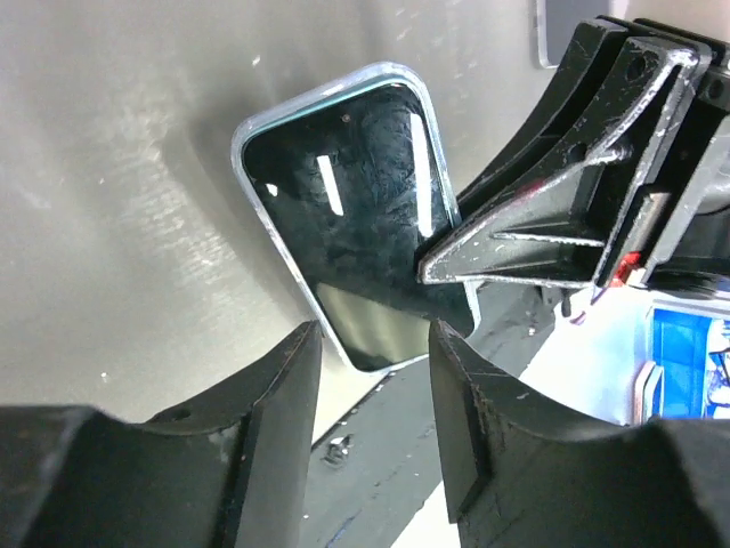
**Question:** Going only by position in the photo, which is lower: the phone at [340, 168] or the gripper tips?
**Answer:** The gripper tips.

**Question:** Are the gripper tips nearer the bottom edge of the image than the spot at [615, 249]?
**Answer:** Yes.

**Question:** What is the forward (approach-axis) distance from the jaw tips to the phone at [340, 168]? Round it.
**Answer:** ~6 cm.

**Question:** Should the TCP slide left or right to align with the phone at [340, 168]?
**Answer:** Left.

